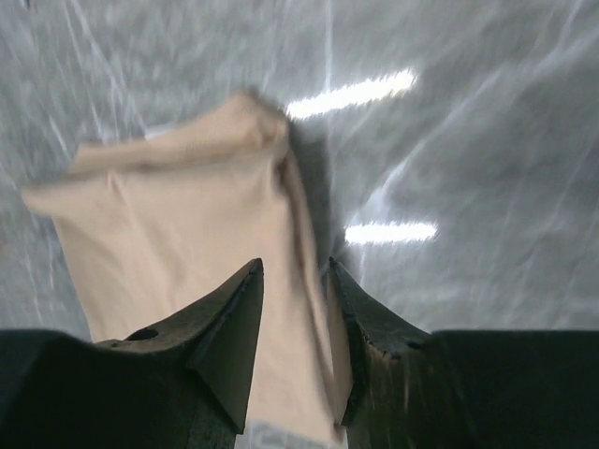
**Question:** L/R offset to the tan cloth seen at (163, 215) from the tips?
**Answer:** 9 cm to the left.

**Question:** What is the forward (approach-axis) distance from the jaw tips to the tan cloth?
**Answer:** 7 cm.

